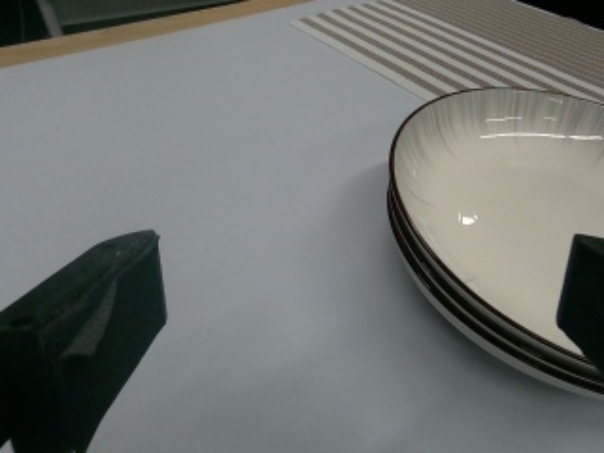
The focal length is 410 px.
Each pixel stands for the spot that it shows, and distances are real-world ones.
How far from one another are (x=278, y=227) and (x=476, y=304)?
11.7 centimetres

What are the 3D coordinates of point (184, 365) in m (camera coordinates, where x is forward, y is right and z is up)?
(0.173, -0.049, -0.058)

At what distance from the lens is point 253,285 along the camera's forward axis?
20.3 cm

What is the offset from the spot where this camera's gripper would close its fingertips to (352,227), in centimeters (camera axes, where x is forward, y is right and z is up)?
(11.9, 1.4, 0.7)

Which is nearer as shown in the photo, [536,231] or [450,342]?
[450,342]

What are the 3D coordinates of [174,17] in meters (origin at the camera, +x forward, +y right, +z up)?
(0.448, -0.138, 0.226)

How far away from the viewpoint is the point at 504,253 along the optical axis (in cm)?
20.7

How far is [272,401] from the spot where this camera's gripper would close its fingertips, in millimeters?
85

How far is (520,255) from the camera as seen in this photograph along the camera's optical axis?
20.7cm

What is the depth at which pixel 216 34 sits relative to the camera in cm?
40.6

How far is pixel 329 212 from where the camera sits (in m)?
0.24

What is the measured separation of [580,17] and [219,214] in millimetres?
575

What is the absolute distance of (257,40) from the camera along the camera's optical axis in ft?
1.31

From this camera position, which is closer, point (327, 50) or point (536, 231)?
point (536, 231)

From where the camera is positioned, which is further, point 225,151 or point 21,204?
point 225,151

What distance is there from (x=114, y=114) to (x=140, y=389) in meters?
0.21

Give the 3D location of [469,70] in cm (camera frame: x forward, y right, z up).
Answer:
(36.9, 15.4, 14.3)

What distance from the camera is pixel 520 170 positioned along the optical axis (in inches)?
9.74

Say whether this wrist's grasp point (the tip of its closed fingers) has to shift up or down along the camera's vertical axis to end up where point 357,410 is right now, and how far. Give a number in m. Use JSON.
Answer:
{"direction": "down", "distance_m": 0.066}

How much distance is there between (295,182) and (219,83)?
135 millimetres

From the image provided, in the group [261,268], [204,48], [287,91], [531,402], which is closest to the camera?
[531,402]

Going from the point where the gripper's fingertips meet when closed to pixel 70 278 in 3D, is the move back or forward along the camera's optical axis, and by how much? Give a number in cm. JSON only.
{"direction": "back", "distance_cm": 4.4}

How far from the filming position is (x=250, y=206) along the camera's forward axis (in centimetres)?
24.1

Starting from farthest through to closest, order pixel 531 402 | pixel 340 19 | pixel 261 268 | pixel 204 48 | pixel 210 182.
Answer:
pixel 340 19 → pixel 204 48 → pixel 210 182 → pixel 261 268 → pixel 531 402

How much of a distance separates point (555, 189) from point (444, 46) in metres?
0.23

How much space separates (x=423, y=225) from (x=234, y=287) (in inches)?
3.95

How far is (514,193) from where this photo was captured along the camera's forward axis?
0.778 feet
